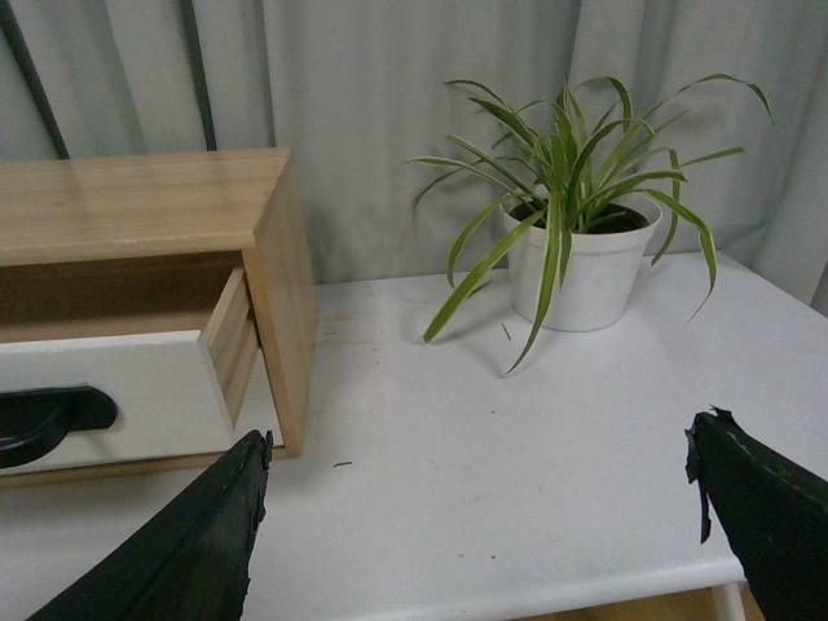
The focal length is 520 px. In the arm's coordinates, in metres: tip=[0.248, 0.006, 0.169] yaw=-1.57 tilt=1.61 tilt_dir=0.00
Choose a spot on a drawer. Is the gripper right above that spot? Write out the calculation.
Drawer: pixel (174, 361)
Spot straight below the gripper: below the picture
Error right in the picture ≈ -0.136 m
Error up in the picture ≈ 0.149 m
Picture right, in the arm's axes = (cos(yaw), sin(yaw)) = (cos(-1.57), sin(-1.57)) = (0.001, -1.000)
Picture up, in the arm's axes = (-sin(yaw), cos(yaw)) = (1.000, 0.001)
Move = error right × picture right + error up × picture up = -0.136 × (0.001, -1.000) + 0.149 × (1.000, 0.001) = (0.149, 0.136) m
New position = tip + move = (0.248, 0.006) + (0.149, 0.136) = (0.397, 0.142) m
Length of the move = √(0.149² + 0.136²) = 0.202 m
Lined up (within 0.02 m)? 0.202 ≥ 0.02, so no
